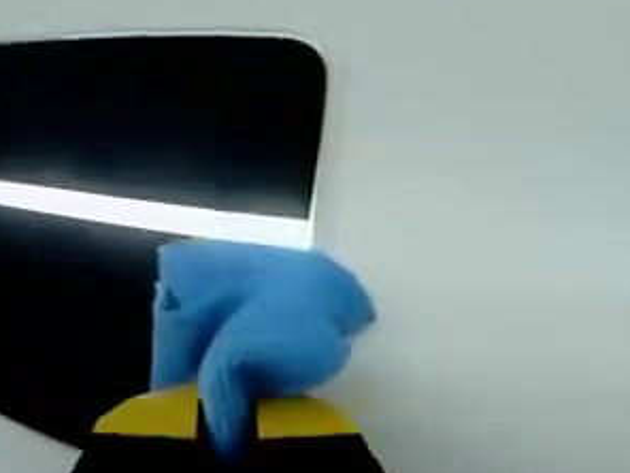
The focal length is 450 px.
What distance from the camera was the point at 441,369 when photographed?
0.445 ft

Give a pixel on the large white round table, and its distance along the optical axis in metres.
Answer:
(524, 28), 0.159 metres

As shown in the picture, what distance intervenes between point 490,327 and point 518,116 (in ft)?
0.245

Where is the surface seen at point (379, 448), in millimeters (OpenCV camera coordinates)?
(23, 66, 131)

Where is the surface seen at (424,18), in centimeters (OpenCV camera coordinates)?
(4.7, -8.3, 16.0)

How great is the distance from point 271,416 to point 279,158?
3.34 inches

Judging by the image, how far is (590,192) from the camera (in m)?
0.145

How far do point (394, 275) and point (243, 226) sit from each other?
51 mm

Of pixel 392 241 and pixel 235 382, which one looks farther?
pixel 392 241

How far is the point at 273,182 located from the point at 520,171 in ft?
0.287

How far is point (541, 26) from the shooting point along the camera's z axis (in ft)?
0.521

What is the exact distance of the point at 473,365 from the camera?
0.136 m

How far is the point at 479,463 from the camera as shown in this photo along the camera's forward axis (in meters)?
0.129

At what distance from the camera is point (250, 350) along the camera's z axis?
0.306ft

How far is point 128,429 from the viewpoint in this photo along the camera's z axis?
0.078m

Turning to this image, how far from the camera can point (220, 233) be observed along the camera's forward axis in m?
0.141

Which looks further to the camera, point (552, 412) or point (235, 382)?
point (552, 412)

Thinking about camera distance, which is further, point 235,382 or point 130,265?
point 130,265
